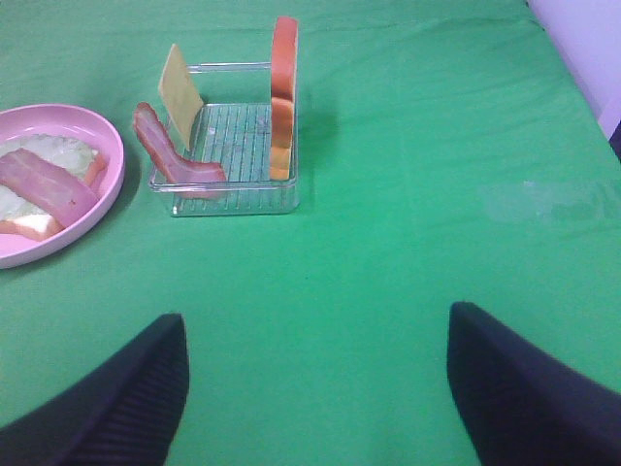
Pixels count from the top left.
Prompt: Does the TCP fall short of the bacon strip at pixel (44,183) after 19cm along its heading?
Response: yes

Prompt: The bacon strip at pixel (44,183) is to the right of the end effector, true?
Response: no

